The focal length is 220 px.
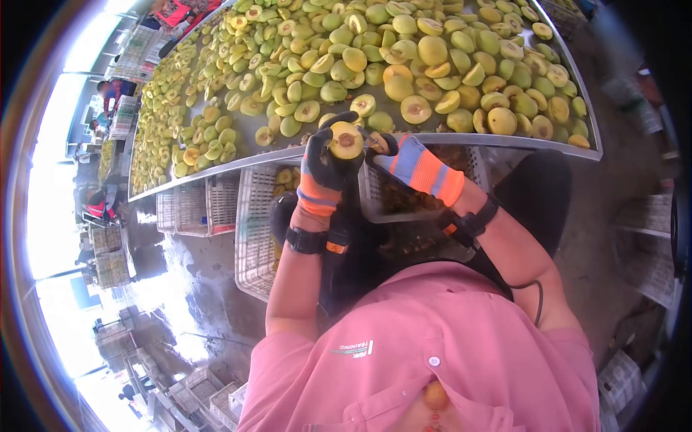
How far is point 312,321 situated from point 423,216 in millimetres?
387

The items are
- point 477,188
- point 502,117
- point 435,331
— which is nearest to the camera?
point 435,331

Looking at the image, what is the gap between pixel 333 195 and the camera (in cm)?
33.2

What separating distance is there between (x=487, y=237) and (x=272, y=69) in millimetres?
611

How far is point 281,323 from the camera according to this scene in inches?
13.26

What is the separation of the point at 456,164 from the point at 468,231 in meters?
0.50

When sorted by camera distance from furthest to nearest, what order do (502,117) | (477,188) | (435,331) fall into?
(502,117) → (477,188) → (435,331)

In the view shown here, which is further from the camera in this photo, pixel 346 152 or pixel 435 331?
pixel 346 152

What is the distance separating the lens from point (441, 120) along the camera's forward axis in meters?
0.39

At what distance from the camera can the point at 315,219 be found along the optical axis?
1.101 ft

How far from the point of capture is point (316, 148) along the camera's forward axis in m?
0.28

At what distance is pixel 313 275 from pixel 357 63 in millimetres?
441

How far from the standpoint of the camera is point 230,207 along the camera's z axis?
963mm

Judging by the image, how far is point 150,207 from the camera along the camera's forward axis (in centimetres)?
162.7

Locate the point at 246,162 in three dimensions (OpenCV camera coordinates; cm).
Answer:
(-26.4, -16.7, 49.9)

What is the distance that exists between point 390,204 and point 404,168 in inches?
19.99

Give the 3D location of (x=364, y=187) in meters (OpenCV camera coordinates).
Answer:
(0.035, -0.113, 0.603)

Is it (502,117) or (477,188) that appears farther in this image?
(502,117)

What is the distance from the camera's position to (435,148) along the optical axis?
0.70 m

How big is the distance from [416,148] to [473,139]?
0.519 ft

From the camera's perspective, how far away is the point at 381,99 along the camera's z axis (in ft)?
1.41

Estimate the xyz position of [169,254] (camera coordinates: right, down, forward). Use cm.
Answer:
(-170.5, 24.5, 155.1)
